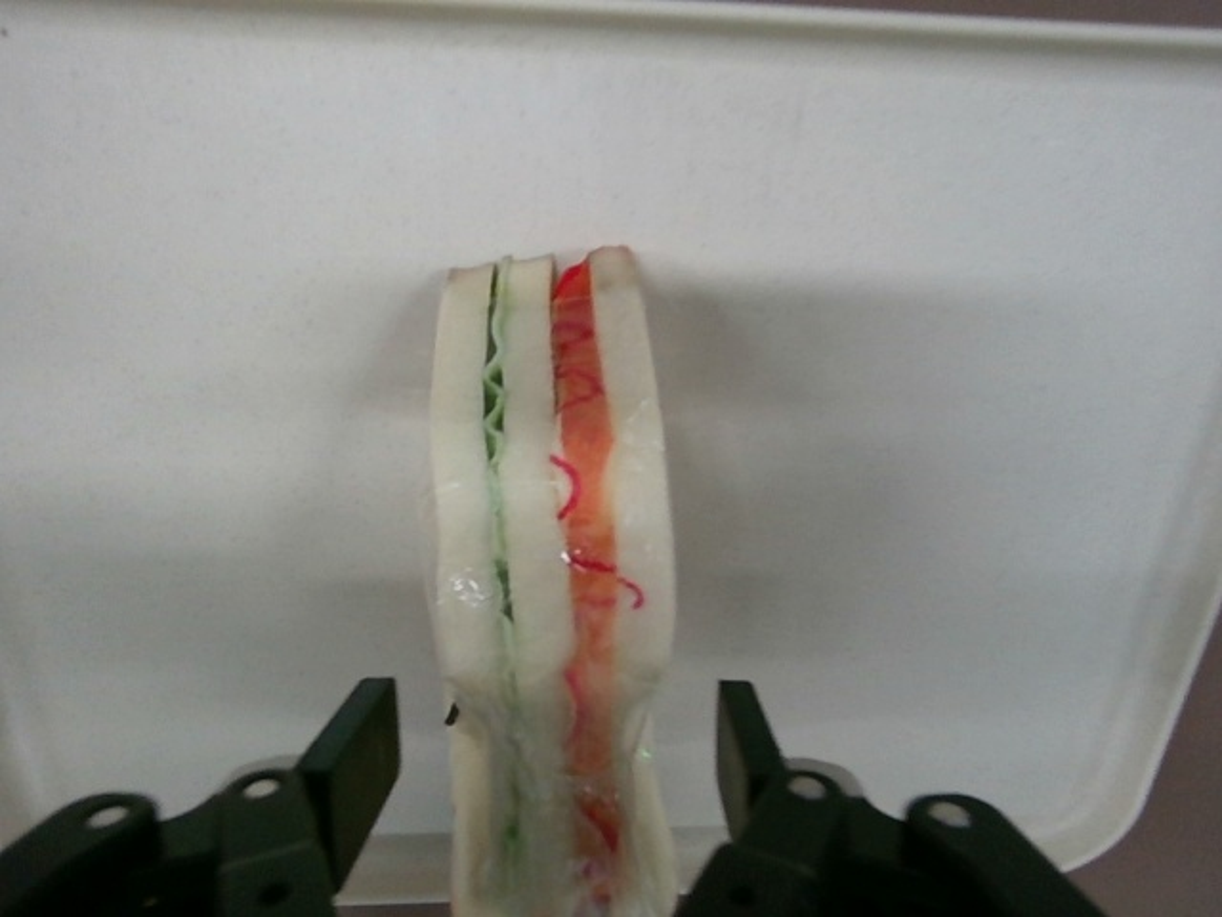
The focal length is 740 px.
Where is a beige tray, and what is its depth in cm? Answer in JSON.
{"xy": [917, 383], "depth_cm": 20.4}
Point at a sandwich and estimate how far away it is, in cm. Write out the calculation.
Location: (554, 572)
Edge pixels: (433, 584), (674, 581)
Size in the image = √((674 - 433)² + (584 - 581)²) = 241 px
Actual size ≈ 4.4 cm
Distance = focal length × actual size / size in the image = 740 × 4.4 / 241 = 13.5 cm
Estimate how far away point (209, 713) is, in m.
0.228
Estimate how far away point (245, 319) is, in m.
0.186
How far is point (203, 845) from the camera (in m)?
0.104
